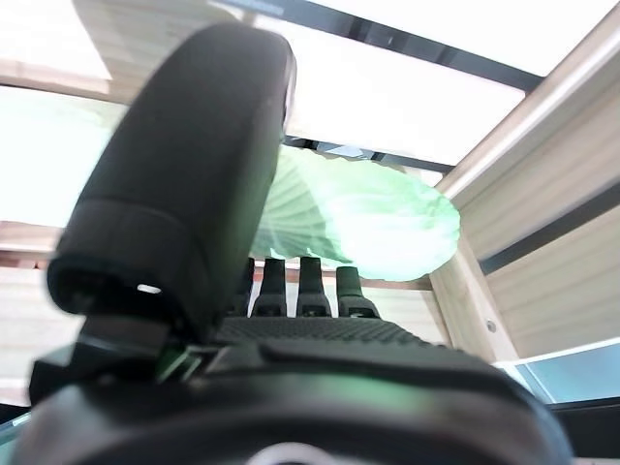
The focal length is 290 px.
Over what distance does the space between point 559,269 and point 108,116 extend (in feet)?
0.891

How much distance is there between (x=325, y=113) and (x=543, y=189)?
0.146m

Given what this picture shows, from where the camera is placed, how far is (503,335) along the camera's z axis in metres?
0.207

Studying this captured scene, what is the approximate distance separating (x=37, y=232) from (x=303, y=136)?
0.577 feet

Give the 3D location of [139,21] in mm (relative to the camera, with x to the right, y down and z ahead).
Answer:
(-66, -96, 132)

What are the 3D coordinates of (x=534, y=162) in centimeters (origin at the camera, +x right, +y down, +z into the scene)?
(15.9, -4.6, 18.6)

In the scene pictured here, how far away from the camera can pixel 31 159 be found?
0.149m

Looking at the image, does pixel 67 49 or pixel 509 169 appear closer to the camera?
pixel 67 49

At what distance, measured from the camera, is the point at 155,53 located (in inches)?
5.64

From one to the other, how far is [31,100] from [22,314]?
115 millimetres

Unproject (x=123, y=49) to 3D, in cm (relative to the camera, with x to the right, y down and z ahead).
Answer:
(-7.8, -8.9, 14.1)

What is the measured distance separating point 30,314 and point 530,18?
300 millimetres

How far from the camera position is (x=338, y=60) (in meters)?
0.149

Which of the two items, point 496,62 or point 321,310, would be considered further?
point 496,62

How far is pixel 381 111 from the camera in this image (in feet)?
0.573

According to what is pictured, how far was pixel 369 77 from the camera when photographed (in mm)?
157

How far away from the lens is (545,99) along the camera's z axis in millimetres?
169

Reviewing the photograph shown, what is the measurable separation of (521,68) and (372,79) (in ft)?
0.265

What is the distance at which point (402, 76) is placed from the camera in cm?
15.7

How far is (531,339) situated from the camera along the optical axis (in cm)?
19.4
